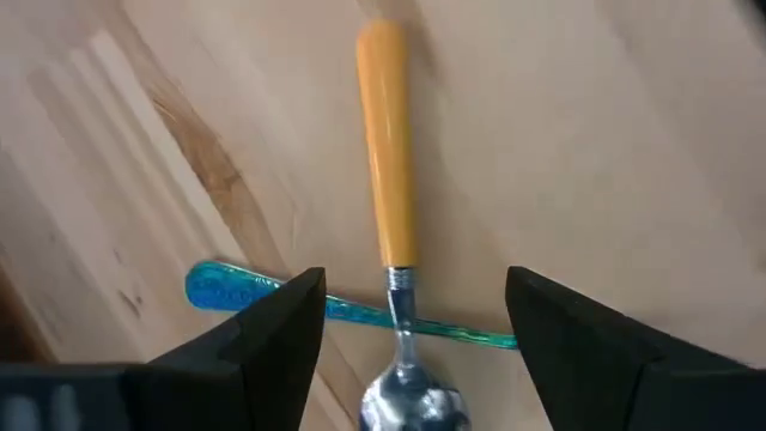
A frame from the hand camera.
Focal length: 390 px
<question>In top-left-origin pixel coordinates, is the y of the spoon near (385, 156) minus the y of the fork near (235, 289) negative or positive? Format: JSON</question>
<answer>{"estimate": "negative"}</answer>
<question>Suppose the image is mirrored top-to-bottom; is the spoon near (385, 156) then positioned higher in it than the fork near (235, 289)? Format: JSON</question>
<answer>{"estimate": "no"}</answer>
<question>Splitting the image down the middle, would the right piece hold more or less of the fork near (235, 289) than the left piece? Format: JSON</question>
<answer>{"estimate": "less"}</answer>
